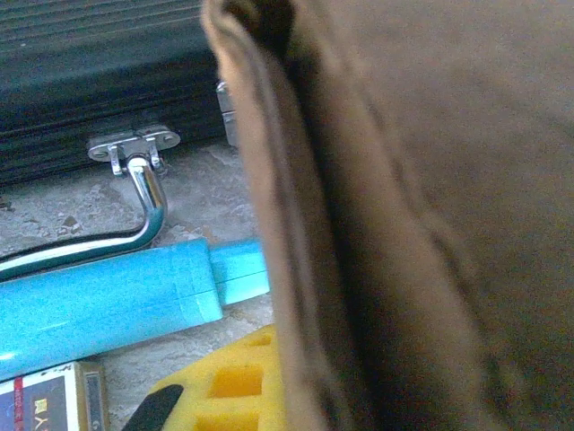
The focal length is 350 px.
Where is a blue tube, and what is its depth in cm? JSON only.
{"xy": [73, 313], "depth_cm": 11.6}
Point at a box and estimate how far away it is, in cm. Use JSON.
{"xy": [63, 397], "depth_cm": 11.7}
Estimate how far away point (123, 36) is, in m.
0.118
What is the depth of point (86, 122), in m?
0.127
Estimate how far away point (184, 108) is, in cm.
13.4
